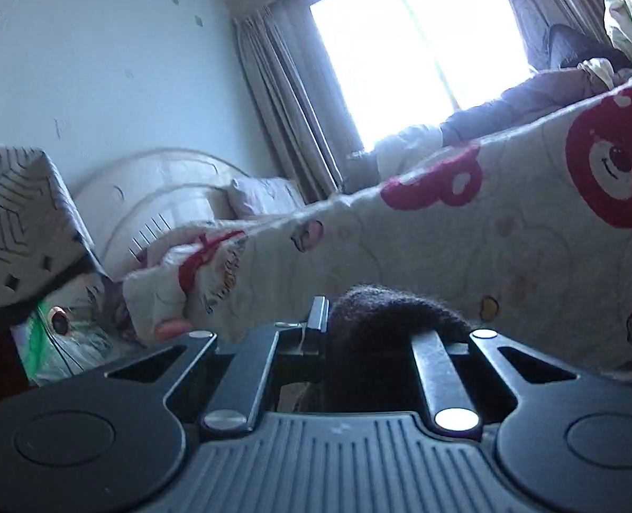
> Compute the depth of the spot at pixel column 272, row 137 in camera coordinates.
2.982 metres
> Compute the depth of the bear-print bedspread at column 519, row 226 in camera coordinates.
0.578 metres
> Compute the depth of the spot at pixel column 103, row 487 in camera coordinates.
0.047 metres
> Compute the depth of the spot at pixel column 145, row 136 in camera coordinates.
1.720 metres
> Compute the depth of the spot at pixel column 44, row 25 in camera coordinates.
1.179 metres
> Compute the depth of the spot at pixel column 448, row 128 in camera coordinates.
1.572 metres
